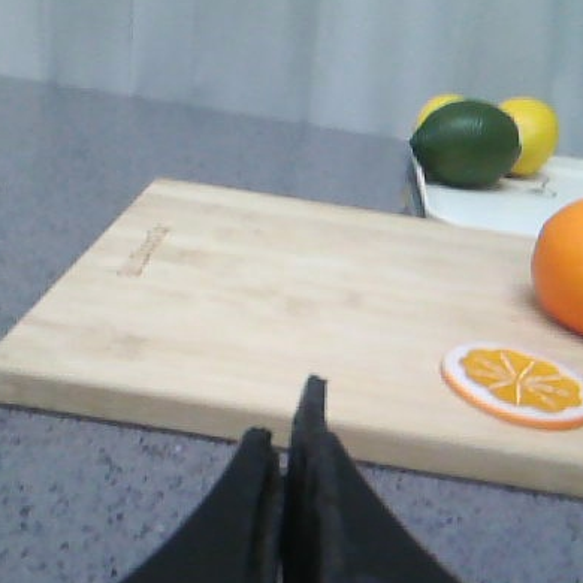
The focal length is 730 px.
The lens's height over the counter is 15.7 cm.
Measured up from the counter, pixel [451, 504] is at 0.0 cm.
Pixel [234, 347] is 1.6 cm above the counter.
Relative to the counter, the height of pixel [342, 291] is 1.5 cm.
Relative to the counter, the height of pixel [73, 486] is 0.0 cm.
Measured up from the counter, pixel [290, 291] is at 1.5 cm.
